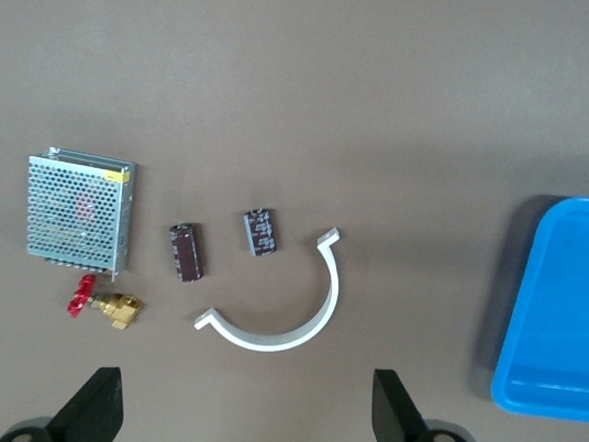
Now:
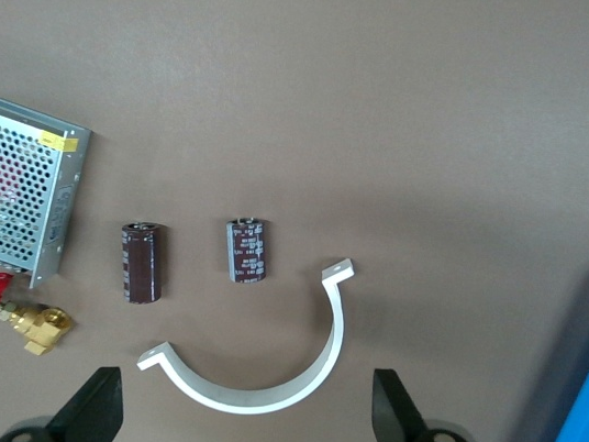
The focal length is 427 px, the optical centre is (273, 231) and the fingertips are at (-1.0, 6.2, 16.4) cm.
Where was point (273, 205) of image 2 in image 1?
[275, 196]
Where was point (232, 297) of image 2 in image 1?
[255, 267]
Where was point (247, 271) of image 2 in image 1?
[263, 247]
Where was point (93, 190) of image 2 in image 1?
[144, 206]
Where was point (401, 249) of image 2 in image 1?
[372, 214]
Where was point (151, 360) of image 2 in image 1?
[203, 321]
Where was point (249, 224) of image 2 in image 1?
[260, 213]
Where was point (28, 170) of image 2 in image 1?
[100, 199]
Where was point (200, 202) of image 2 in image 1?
[222, 203]
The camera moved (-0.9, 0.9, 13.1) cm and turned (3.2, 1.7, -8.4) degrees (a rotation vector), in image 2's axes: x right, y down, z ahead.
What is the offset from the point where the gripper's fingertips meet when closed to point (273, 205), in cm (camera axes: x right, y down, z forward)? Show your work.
In image 1: (275, 196)
Lens distortion: small, but the parallax is too slight for a reliable depth
Estimated depth: about 34.8 cm
Right of the camera = (x - centre x) * depth / focal length = (273 - 273) * 34.8 / 427 = 0.0 cm
Down from the camera = (y - centre y) * depth / focal length = (205 - 231) * 34.8 / 427 = -2.1 cm
From the fingertips = (right, down, depth) - fingertips = (0.0, -2.1, 34.8) - (-1.0, 6.2, 16.4) = (1.0, -8.3, 18.4) cm
Would closing now pinch that exact spot? no
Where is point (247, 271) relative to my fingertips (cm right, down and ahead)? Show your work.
In image 1: (263, 247)
Lens distortion: small
Corrected for the turn = (263, 247) rotated by (-3.2, -1.7, 8.4) degrees = (246, 268)
Parallax in y = 268 - 271 = -3 px, too small to triangulate
Estimated depth: about 33.3 cm
Right of the camera = (x - centre x) * depth / focal length = (247 - 273) * 33.3 / 427 = -2.0 cm
Down from the camera = (y - centre y) * depth / focal length = (271 - 231) * 33.3 / 427 = 3.1 cm
From the fingertips = (right, down, depth) - fingertips = (-2.0, 3.1, 33.3) - (-1.0, 6.2, 16.4) = (-1.0, -3.1, 16.9) cm
Would closing now pinch that exact spot? no
